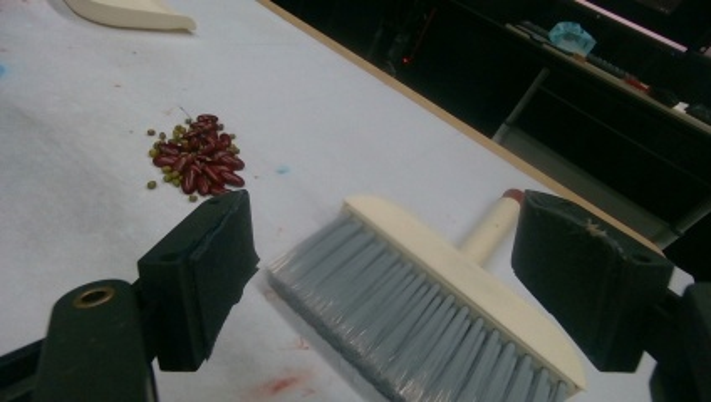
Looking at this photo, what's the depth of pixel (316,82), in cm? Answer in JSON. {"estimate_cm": 40.5}
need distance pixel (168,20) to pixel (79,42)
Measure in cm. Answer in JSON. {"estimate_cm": 8.9}
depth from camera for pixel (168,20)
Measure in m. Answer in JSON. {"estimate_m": 0.356}
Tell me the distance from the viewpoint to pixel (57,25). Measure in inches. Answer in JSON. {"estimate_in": 11.8}
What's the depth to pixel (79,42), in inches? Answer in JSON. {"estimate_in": 11.5}
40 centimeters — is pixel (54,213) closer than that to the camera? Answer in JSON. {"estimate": true}
